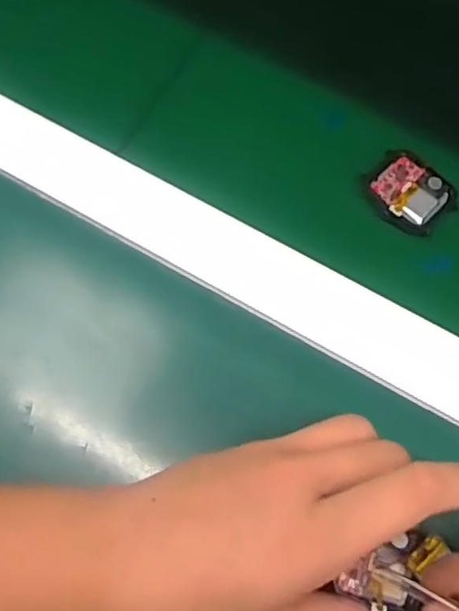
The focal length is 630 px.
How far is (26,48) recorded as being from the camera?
513 mm

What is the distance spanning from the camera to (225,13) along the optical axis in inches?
24.84

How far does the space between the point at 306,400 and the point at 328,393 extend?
0.038 meters

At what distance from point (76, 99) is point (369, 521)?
476 millimetres

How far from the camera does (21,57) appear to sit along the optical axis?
0.517m

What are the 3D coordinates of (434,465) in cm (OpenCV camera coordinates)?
(7.6, 6.0, 23.3)

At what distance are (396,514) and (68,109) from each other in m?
0.473

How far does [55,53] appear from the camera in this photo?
535mm

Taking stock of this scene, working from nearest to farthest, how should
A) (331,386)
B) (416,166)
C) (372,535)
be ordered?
1. (372,535)
2. (416,166)
3. (331,386)

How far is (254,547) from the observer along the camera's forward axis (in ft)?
0.725

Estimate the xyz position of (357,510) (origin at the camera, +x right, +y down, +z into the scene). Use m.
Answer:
(0.045, 0.072, 0.219)

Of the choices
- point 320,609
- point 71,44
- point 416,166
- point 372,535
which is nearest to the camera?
point 372,535

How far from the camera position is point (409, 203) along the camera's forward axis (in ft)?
1.118

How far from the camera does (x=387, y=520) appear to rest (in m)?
0.219

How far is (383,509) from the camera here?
219 mm

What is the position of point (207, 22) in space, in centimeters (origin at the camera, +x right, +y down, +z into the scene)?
(-2.3, -28.4, 63.7)

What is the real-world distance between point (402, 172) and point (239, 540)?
0.724 ft

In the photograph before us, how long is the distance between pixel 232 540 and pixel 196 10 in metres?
0.548

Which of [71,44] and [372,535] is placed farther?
[71,44]

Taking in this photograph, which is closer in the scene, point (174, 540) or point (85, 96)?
point (174, 540)

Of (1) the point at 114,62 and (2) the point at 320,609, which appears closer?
(2) the point at 320,609

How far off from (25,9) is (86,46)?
0.065 m

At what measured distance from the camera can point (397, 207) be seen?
336 millimetres
